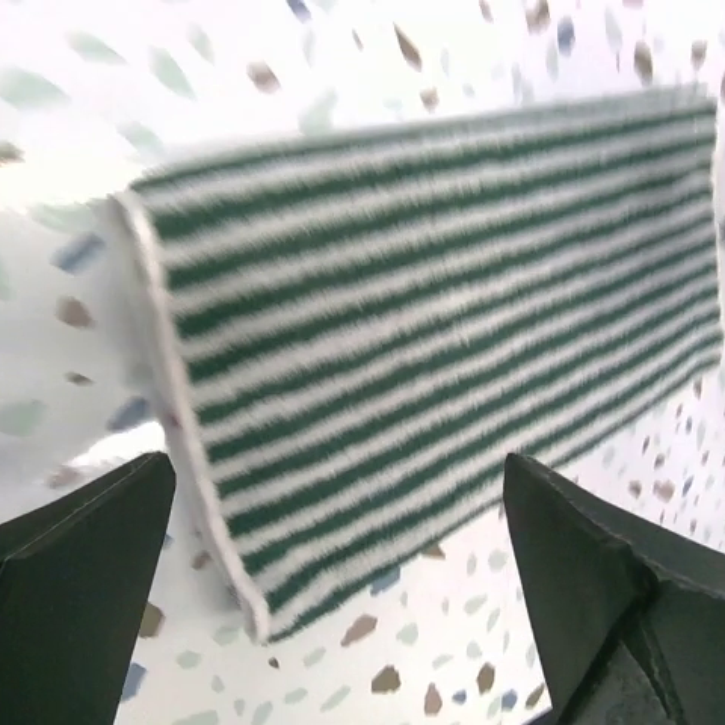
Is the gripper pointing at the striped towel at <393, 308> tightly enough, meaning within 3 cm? no
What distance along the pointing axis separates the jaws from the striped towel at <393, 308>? 9.8 cm
